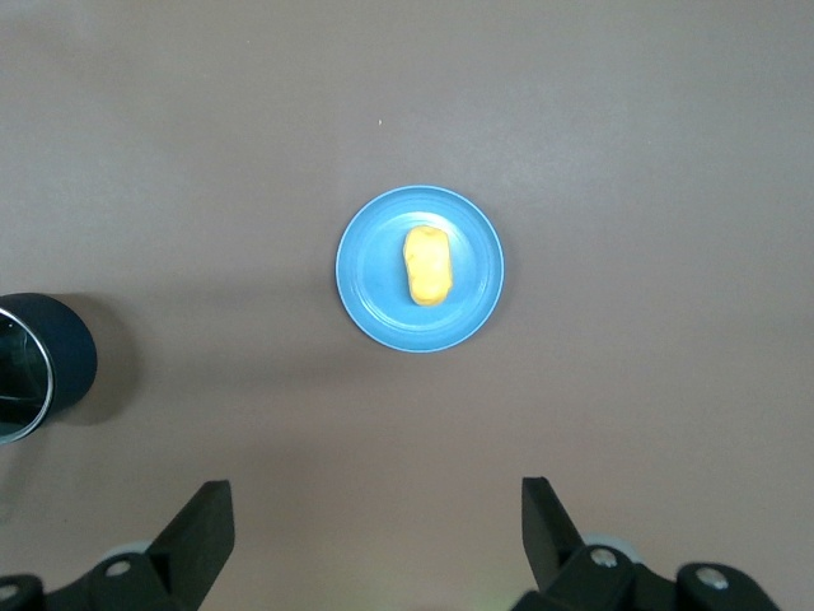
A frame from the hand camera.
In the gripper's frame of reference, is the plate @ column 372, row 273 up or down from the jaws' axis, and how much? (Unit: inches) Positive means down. -2.0
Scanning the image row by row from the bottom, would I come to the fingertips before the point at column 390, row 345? yes
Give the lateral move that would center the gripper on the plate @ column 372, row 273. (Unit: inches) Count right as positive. -1.2
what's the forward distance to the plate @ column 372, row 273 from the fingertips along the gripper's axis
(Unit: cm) 44.0
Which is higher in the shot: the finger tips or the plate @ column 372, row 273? the plate @ column 372, row 273
